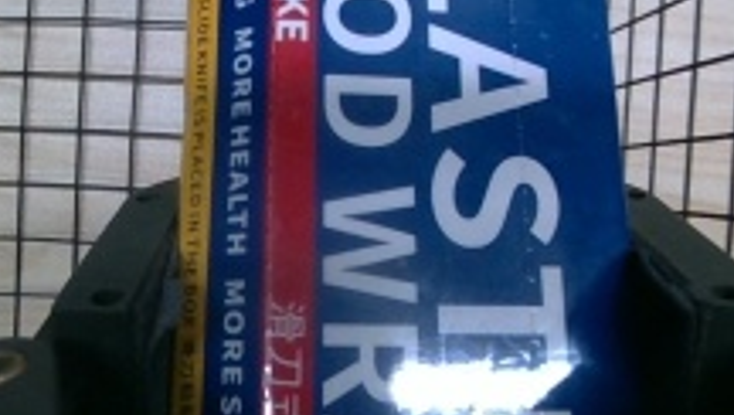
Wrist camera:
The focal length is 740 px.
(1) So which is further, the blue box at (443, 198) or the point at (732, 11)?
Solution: The point at (732, 11)
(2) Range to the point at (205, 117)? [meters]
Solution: 0.08 m
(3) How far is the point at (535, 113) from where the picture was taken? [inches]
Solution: 3 in
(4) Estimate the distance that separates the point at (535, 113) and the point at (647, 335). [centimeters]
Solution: 3 cm
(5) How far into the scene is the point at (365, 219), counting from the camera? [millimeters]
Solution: 78 mm
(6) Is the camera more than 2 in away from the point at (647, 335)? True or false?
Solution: True
